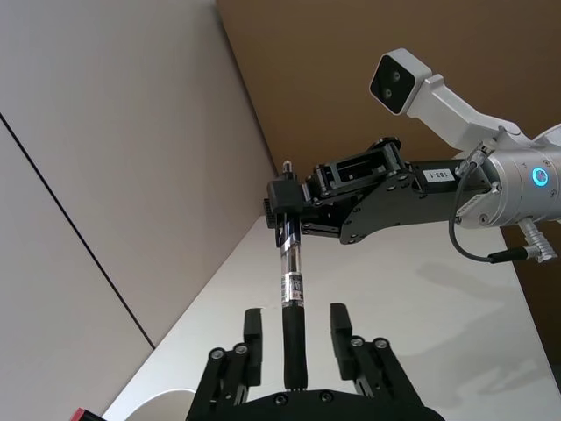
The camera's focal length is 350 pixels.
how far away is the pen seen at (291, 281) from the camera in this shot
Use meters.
0.182
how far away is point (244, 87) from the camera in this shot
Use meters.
0.931
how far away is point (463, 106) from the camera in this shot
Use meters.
0.289
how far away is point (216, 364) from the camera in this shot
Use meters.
0.153
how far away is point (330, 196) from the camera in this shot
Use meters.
0.203
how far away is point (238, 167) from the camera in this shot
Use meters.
0.848
